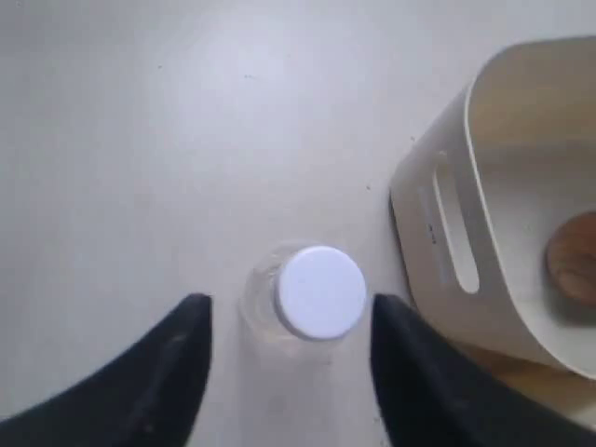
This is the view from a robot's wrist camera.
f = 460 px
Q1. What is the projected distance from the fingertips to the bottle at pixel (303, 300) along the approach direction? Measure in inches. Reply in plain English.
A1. Ignoring sideways offset, the bottle at pixel (303, 300) is ahead of the fingertips along the gripper's axis by 2.2 inches.

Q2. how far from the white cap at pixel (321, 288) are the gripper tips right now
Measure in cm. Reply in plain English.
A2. Right now, the white cap at pixel (321, 288) is 6.6 centimetres from the gripper tips.

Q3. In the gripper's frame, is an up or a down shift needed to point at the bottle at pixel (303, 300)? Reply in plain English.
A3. In the gripper frame, the vertical direction toward the bottle at pixel (303, 300) is down.

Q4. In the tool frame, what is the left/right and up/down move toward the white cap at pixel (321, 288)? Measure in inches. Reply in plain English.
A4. In the tool frame, pointing the fingers straight at the white cap at pixel (321, 288) calls for a shift of 0.4 inches to the right and 1.0 inches down.

